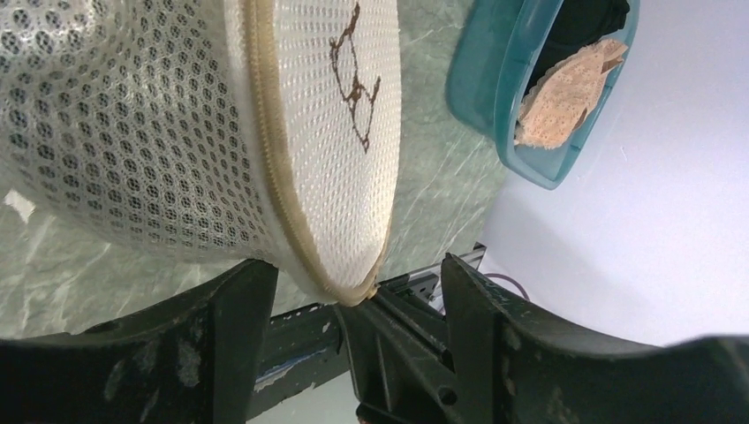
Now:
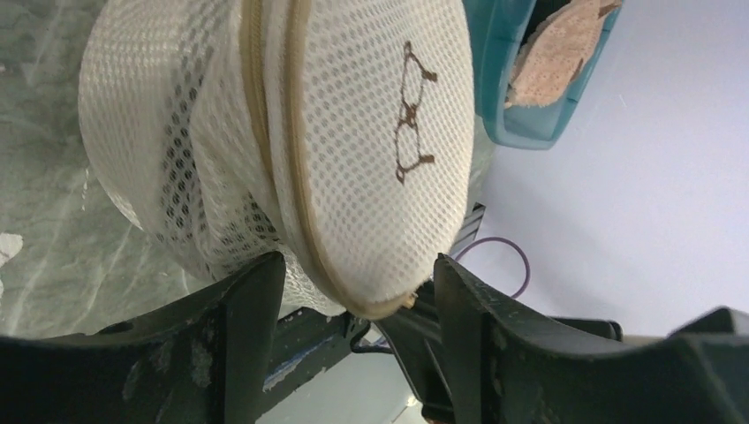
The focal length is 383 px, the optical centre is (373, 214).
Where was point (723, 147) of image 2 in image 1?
[719, 201]
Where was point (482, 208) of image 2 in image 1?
[483, 248]
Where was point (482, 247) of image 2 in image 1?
hidden
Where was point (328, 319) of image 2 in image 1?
[324, 328]
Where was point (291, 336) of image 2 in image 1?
[286, 338]
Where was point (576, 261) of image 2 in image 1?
[574, 307]
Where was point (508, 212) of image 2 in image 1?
[508, 253]
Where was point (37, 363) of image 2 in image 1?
on the gripper
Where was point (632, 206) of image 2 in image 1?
[632, 254]
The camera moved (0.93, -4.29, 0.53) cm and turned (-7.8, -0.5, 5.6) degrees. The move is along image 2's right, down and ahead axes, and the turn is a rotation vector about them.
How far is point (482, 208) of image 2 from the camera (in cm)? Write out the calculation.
Same point in image 1: (483, 248)
Lens distortion: small
Corrected for the turn = (483, 248) rotated by (7.8, 0.5, -5.6) degrees = (487, 185)
Parallax in y = 185 - 208 = -23 px
Pixels from centre = 185 - 214 = -29 px
Depth = (focal length * move down - pixels from centre * move ahead) / parallax = (383 * (-4.29) - (-29) * 0.53) / (-23) = (-1643.07 - (-15.37)) / (-23) = -1627.7 / (-23) = 70.8 cm
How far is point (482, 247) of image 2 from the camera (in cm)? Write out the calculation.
Same point in image 1: hidden, so can't triangulate
Estimated depth ≈ 72.4 cm
